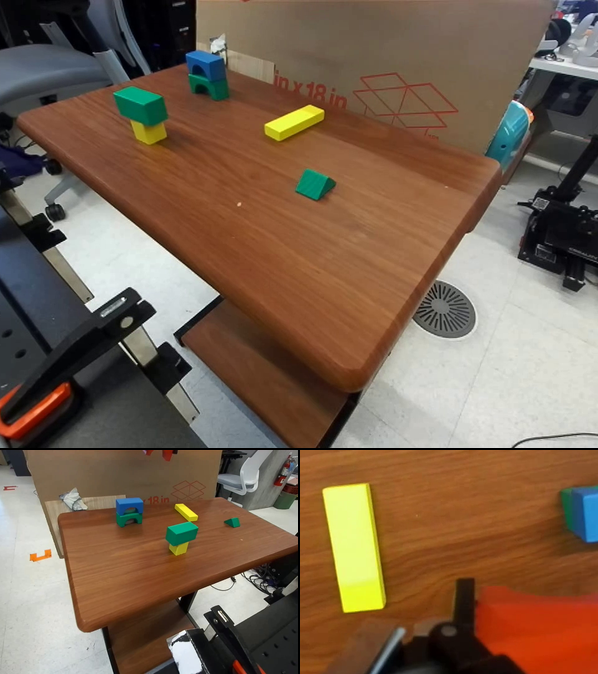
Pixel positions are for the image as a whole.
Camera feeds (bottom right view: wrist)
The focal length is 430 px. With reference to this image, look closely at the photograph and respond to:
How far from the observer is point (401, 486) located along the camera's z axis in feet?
1.037

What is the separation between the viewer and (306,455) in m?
0.312

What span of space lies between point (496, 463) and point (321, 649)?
0.656 ft

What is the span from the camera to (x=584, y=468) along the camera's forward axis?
308 mm

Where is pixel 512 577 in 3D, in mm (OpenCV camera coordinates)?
(50, 12, 332)

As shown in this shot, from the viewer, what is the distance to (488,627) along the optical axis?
15.7 cm

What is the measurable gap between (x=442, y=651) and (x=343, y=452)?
9.18 inches

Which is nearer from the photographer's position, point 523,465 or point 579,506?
point 579,506

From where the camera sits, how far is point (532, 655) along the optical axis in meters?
0.156

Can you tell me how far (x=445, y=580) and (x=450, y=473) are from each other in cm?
8.2

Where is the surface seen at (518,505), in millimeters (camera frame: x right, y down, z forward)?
(52, -42, 317)

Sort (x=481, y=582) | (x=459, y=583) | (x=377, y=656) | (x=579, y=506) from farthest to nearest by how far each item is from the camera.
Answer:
(x=481, y=582) → (x=579, y=506) → (x=459, y=583) → (x=377, y=656)

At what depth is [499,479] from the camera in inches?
12.29

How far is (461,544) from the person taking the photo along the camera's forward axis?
1.070ft

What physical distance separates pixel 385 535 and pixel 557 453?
0.462ft

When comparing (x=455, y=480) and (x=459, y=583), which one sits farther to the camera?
(x=455, y=480)

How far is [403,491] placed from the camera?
1.039ft
